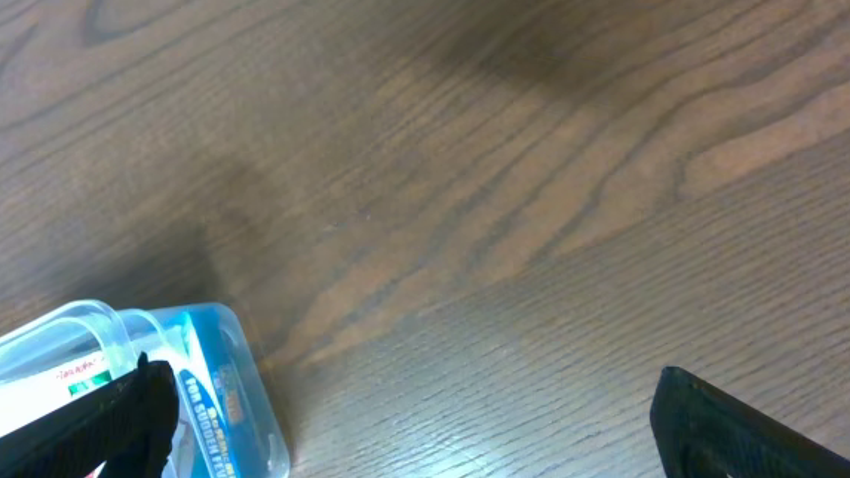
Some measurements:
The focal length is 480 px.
Please say whether the container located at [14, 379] lies to the right of the robot's hand. Yes or no? Answer: no
Suppose you drive the end effector forward by 20 centimetres. Would you still come up short of the container? Yes or no? Answer: no
